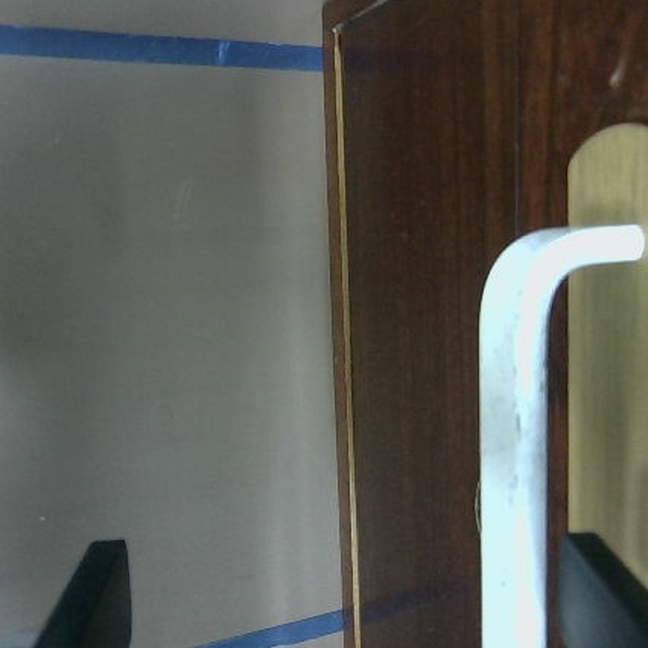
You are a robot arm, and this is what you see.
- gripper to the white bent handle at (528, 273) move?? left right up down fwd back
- Right: 1.4 inches, up: 2.6 inches, back: 0.6 inches.
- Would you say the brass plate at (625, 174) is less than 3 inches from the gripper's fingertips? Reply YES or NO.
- NO.
